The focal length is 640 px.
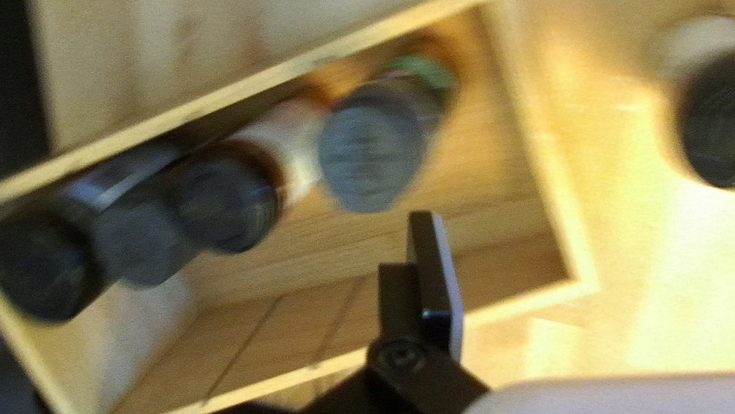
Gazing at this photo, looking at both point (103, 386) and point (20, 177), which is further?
point (103, 386)

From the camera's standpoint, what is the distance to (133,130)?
27.9 cm

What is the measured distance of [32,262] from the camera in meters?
0.285

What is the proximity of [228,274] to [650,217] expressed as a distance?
0.256 meters

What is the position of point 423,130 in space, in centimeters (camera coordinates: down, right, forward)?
(-2.8, 2.0, 22.9)

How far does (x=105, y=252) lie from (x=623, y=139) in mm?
253

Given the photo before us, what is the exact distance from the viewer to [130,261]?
0.284 metres

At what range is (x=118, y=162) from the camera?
1.088 ft

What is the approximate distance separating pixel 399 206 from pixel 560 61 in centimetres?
11.6

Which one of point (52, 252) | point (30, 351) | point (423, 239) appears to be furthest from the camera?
point (30, 351)

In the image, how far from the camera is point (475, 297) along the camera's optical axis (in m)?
0.314

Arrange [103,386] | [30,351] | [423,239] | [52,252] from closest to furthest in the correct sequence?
[423,239] → [52,252] → [30,351] → [103,386]

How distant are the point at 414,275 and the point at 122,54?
0.318 meters

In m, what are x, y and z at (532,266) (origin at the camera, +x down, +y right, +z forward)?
(0.029, 0.081, 0.320)

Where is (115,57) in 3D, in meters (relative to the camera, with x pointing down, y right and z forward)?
(-0.091, -0.154, 0.388)

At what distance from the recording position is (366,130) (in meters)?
0.229

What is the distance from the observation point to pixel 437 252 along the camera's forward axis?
0.127 m

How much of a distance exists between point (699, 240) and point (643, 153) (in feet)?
0.183

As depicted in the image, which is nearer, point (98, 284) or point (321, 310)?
point (98, 284)

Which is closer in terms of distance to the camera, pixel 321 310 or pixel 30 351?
pixel 30 351

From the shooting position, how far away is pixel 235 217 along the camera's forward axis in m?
0.264

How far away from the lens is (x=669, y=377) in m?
0.082
